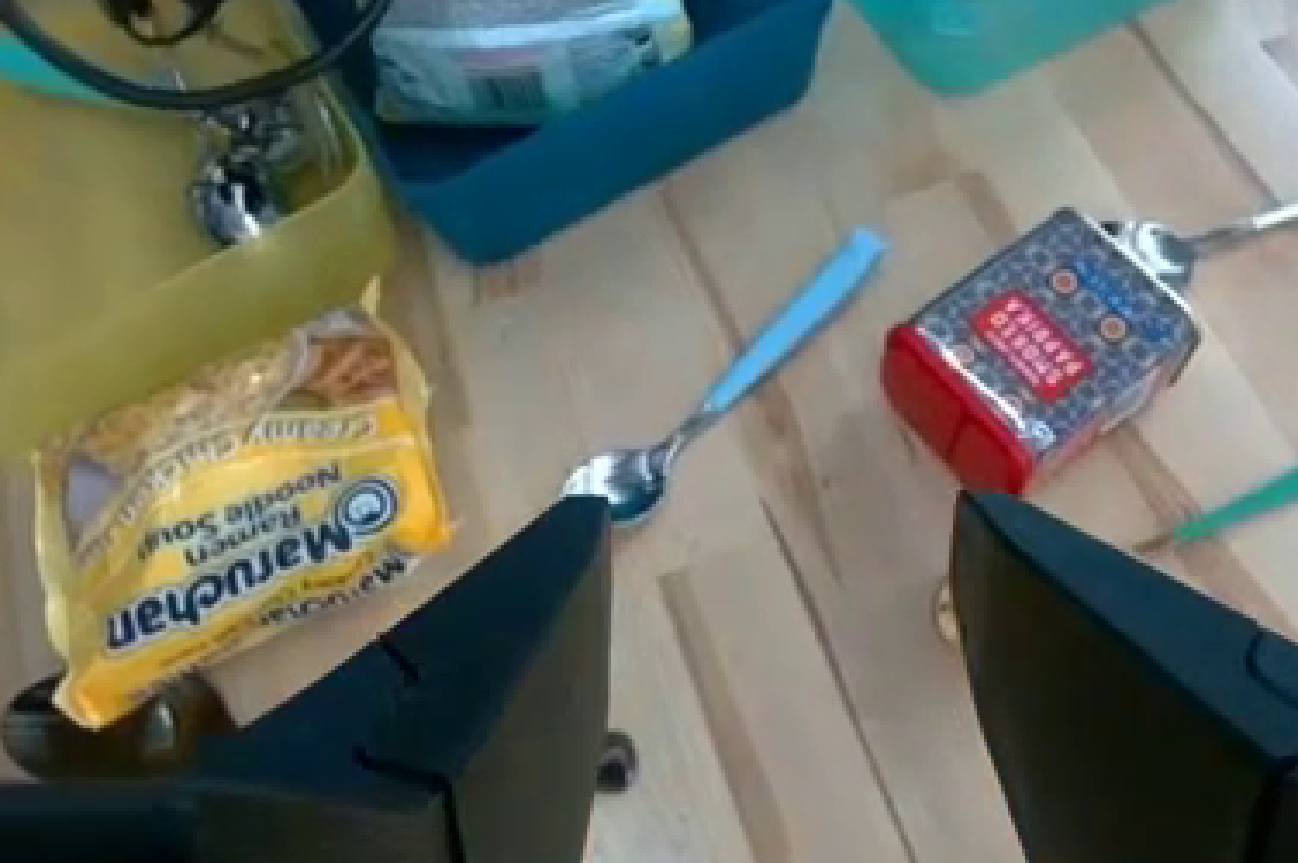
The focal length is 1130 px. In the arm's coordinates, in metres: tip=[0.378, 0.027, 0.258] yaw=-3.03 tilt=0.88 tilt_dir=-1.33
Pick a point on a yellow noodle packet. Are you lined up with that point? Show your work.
Yellow noodle packet: at (239, 502)
Spot straight below the gripper: (878, 843)
Gap right in the picture: about -0.196 m
Gap up in the picture: about 0.099 m
Picture right, in the arm's axes = (cos(yaw), sin(yaw)) = (cos(-3.03), sin(-3.03)) = (-0.994, -0.111)
Picture up, in the arm's axes = (-sin(yaw), cos(yaw)) = (0.111, -0.994)
Move = gap right * picture right + gap up * picture up = -0.196 * (-0.994, -0.111) + 0.099 * (0.111, -0.994) = (0.206, -0.077) m
Goal = tip + move = (0.378, 0.027) + (0.206, -0.077) = (0.584, -0.050) m
Length of the move = sqrt(0.206^2 + (-0.077)^2) = 0.220 m
Lined up (within 0.02 m)? 0.220 >= 0.02, so no
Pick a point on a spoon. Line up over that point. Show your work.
Spoon: at (640, 474)
Spot straight below the gripper: (878, 843)
Gap right in the picture: about -0.073 m
Gap up in the picture: about 0.118 m
Picture right, in the arm's axes = (cos(yaw), sin(yaw)) = (cos(-3.03), sin(-3.03)) = (-0.994, -0.111)
Picture up, in the arm's axes = (-sin(yaw), cos(yaw)) = (0.111, -0.994)
Move = gap right * picture right + gap up * picture up = -0.073 * (-0.994, -0.111) + 0.118 * (0.111, -0.994) = (0.086, -0.109) m
Goal = tip + move = (0.378, 0.027) + (0.086, -0.109) = (0.464, -0.082) m
Length of the move = sqrt(0.086^2 + (-0.109)^2) = 0.139 m
Lined up to begin with (within 0.02 m)? 0.139 >= 0.02, so no
